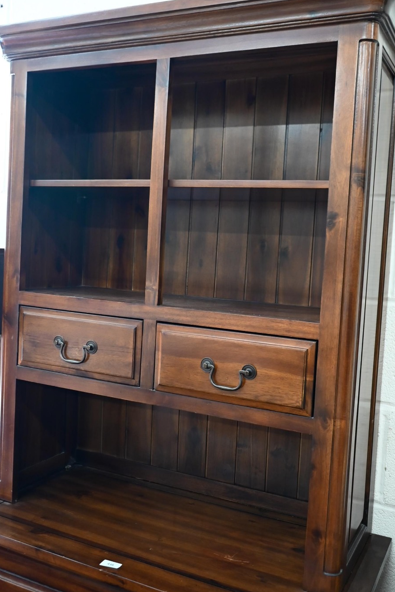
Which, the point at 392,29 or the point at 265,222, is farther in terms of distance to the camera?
the point at 265,222

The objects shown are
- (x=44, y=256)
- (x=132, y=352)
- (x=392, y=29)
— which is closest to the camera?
(x=392, y=29)

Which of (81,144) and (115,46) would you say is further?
(81,144)

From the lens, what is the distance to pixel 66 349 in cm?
160

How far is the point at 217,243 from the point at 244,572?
0.92 meters

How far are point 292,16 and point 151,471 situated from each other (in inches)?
55.9

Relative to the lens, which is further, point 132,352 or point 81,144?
point 81,144

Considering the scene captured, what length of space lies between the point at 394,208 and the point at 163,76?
72 centimetres

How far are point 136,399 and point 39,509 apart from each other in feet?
1.62

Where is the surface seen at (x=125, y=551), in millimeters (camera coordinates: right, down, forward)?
(-188, 663, 1457)

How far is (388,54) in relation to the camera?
1.33 m

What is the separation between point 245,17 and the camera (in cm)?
130

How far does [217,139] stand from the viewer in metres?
1.73

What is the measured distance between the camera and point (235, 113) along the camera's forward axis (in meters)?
1.70

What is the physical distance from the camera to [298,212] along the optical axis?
1.63 meters

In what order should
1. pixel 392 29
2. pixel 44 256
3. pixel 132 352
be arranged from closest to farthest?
pixel 392 29 → pixel 132 352 → pixel 44 256

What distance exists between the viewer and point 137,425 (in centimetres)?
191

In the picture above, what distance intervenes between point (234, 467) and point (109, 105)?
126 centimetres

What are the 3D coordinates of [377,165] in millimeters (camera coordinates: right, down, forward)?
(433, -316, 1341)

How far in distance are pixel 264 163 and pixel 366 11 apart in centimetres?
56

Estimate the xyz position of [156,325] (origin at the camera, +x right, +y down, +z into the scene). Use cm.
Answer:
(-11, 8, 147)

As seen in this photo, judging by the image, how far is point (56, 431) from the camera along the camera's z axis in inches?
75.8

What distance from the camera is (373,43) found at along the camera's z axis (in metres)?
1.20
